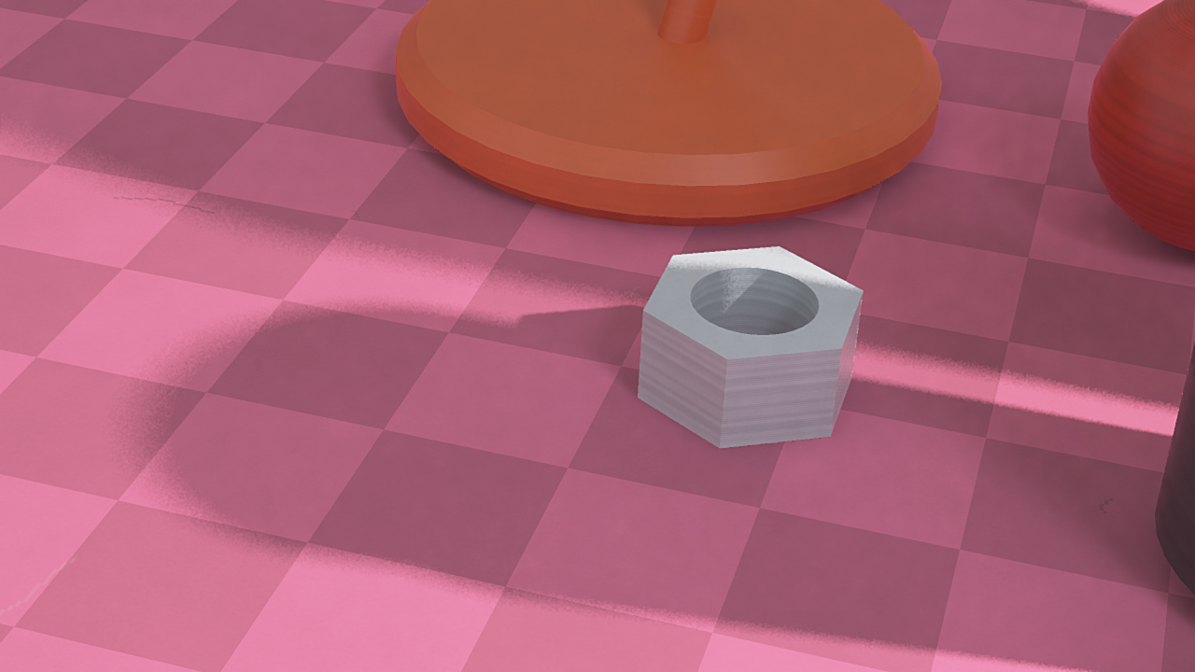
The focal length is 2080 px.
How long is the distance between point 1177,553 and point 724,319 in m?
0.10

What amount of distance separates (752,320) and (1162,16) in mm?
115

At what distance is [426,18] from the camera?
51.1 cm

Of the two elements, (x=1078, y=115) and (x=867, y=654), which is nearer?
(x=867, y=654)

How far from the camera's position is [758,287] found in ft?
1.35

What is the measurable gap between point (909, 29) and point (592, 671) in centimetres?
23.6

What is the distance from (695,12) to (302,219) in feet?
0.37

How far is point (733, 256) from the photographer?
0.41 metres

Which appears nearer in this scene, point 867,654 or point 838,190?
point 867,654

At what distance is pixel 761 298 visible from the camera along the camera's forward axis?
414 millimetres

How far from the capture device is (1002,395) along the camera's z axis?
0.41m

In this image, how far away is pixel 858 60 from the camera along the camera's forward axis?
1.645 feet

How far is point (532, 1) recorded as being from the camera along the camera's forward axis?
523mm

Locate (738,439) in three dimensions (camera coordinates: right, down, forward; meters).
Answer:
(0.027, 0.020, 0.393)

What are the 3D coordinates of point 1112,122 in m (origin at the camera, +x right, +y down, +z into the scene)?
(0.111, -0.046, 0.447)

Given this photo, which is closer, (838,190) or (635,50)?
(838,190)

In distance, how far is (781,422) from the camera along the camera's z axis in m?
0.39
